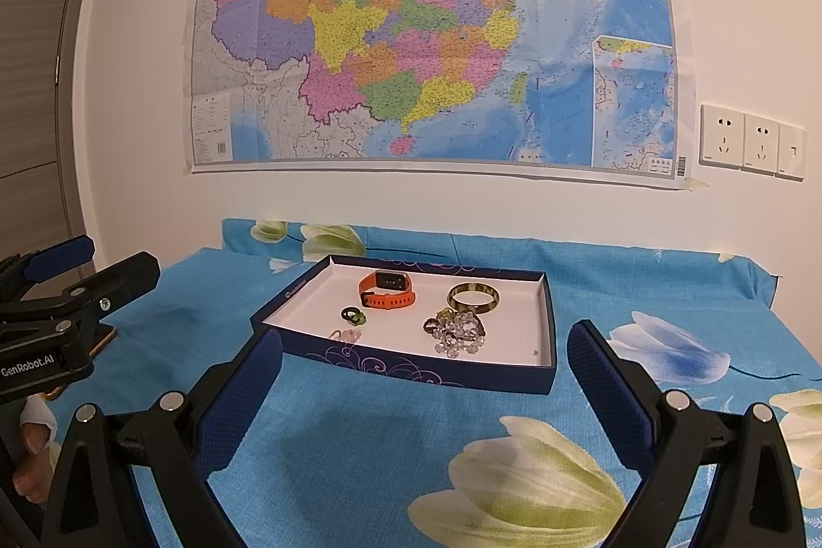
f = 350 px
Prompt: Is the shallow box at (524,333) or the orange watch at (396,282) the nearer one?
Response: the shallow box

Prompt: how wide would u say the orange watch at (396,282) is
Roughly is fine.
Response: 0.07m

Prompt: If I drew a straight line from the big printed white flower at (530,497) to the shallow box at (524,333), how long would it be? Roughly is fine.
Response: 0.19m

